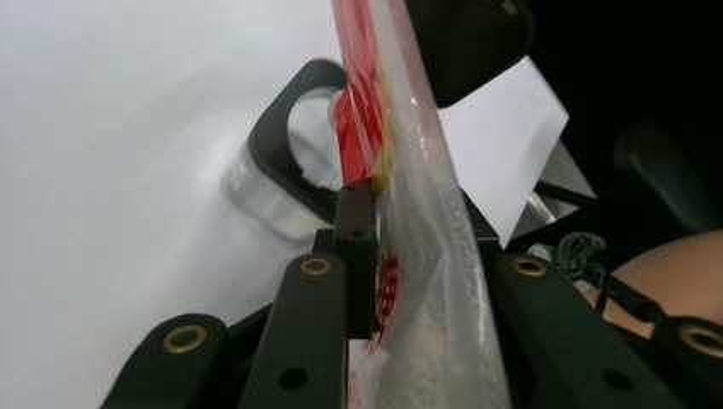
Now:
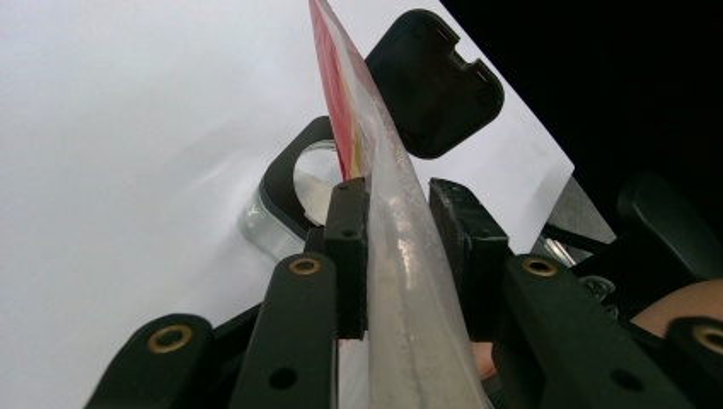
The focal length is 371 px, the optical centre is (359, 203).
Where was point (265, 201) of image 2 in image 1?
[255, 160]
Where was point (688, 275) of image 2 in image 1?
[680, 227]
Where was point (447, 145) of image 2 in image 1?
[460, 93]
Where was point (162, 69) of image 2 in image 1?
[116, 0]
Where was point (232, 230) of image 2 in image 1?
[215, 193]
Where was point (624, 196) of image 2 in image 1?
[622, 148]
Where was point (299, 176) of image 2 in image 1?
[292, 131]
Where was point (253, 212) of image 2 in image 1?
[240, 171]
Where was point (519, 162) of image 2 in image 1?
[515, 113]
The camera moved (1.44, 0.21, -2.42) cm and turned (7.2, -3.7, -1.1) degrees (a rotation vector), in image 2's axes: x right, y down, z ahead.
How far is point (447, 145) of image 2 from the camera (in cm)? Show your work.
Same point in image 1: (460, 93)
Lens distortion: small
Without the rotation = (460, 93) rotated by (-7.2, 3.7, 1.1) degrees = (485, 143)
Parallax in x = 485 - 447 = 38 px
Pixels from centre = 485 - 359 = 126 px
Depth = (focal length × move right - pixels from centre × move ahead) / parallax = (371 × 1.44 - 126 × (-2.42)) / 38 = (534.24 - (-304.92)) / 38 = 839.16 / 38 = 22.1 cm
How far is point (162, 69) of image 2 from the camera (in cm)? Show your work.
Same point in image 1: (116, 0)
Lens distortion: small
Without the rotation = (116, 0) rotated by (-7.2, 3.7, 1.1) degrees = (164, 59)
Parallax in y = 59 - 69 = -10 px
Pixels from centre = 59 - 203 = -144 px
Depth = (focal length × move down - pixels from centre × move ahead) / parallax = (371 × 0.21 - (-144) × (-2.42)) / (-10) = (77.91 - 348.48) / (-10) = -270.57 / (-10) = 27.1 cm
